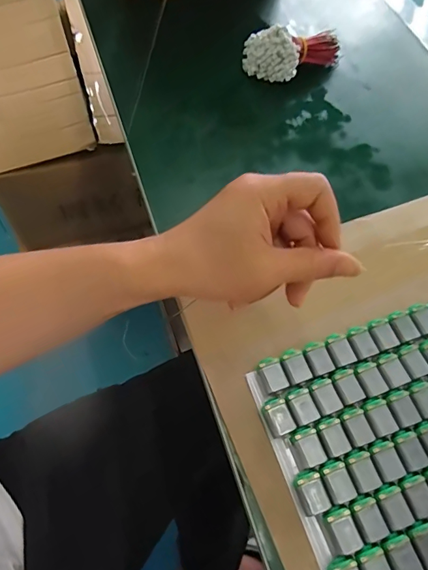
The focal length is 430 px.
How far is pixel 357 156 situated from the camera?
0.46 m

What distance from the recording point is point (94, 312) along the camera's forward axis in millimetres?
307

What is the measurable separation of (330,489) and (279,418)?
5.6 centimetres

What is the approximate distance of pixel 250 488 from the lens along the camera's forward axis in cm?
30.3

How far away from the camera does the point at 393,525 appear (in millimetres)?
285

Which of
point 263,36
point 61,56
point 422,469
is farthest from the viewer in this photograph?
point 61,56

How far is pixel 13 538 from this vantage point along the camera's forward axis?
392 mm

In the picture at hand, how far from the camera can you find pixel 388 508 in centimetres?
28.8

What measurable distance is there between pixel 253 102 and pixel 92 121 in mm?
434

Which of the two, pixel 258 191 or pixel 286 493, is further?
pixel 286 493

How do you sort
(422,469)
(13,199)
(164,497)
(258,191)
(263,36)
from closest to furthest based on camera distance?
1. (258,191)
2. (422,469)
3. (263,36)
4. (164,497)
5. (13,199)

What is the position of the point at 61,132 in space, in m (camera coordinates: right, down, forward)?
(-0.287, -0.285, 0.808)

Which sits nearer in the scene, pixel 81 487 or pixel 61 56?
pixel 81 487

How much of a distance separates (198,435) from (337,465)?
0.29 m

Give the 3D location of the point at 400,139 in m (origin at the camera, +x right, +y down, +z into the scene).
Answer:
(0.208, -0.161, 0.480)

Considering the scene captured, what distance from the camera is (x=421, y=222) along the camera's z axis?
1.386 feet

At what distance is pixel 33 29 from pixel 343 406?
40.29 inches

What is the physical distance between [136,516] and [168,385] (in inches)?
6.29

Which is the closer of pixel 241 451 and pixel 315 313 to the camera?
pixel 241 451

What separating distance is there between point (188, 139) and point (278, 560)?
1.302 ft

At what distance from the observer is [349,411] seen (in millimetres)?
318

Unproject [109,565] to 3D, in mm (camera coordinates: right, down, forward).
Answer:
(-115, 311, 479)

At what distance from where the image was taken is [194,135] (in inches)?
18.73
